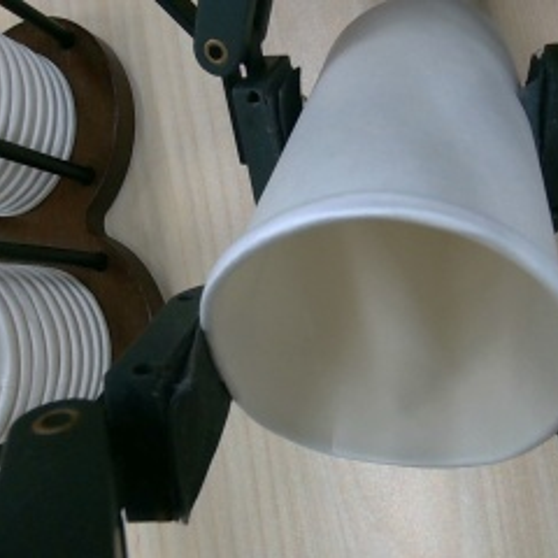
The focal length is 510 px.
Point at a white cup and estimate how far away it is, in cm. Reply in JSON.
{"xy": [410, 375], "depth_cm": 8.6}
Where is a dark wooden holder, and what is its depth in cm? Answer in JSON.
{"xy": [63, 224], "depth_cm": 21.0}
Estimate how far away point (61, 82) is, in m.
0.211
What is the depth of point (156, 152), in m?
0.210
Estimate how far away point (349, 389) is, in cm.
8.6
